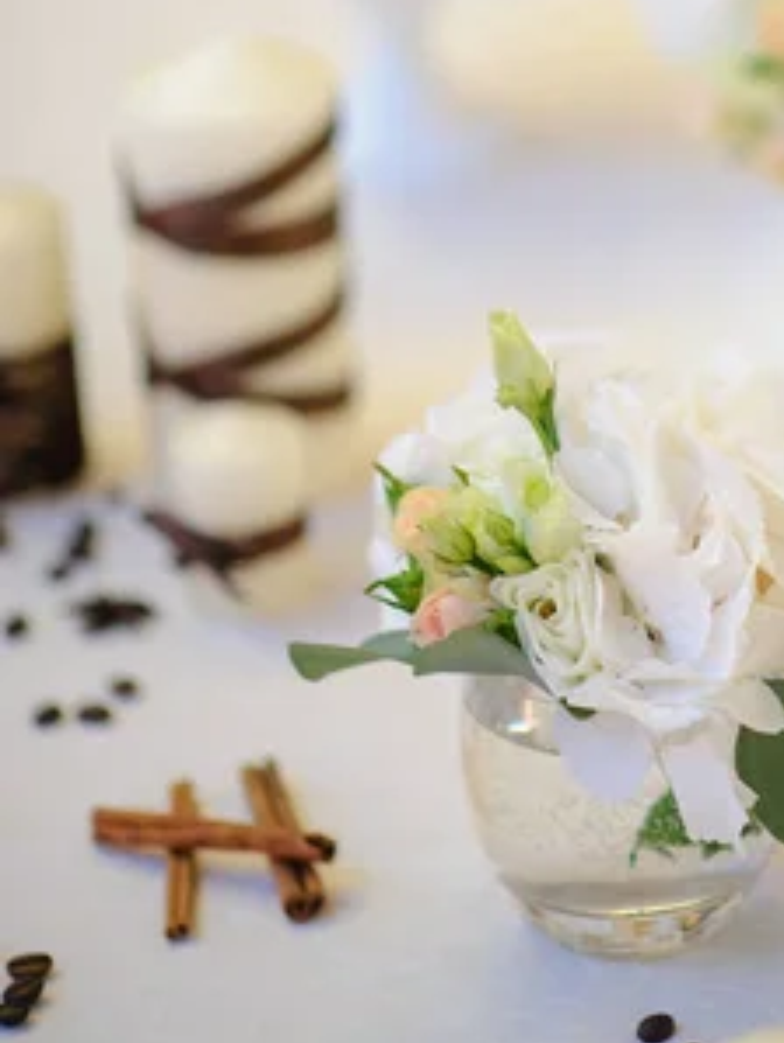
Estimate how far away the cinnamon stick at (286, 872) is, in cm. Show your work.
Opposite edges: (256, 762), (309, 921)
True span ≈ 4.5 cm
Apparent span = √((309 - 256)² + (921 - 762)²) = 168 px
Focal length ≈ 4020 px
Depth = focal length × true span / apparent span = 4020 × 4.5 / 168 = 107.7 cm
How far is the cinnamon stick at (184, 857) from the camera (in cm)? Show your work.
Opposite edges: (184, 780), (179, 942)
True span ≈ 4.3 cm
Apparent span = √((184 - 179)² + (942 - 780)²) = 162 px
Depth = focal length × true span / apparent span = 4020 × 4.3 / 162 = 106.7 cm
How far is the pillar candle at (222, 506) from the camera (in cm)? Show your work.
Opposite edges: (237, 403), (238, 603)
True span ≈ 5.9 cm
Apparent span = √((238 - 237)² + (603 - 403)²) = 200 px
Depth = focal length × true span / apparent span = 4020 × 5.9 / 200 = 118.6 cm
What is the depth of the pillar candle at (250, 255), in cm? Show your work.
Opposite edges: (256, 37), (302, 421)
True span ≈ 11.7 cm
Apparent span = √((302 - 256)² + (421 - 37)²) = 387 px
Depth = focal length × true span / apparent span = 4020 × 11.7 / 387 = 121.5 cm
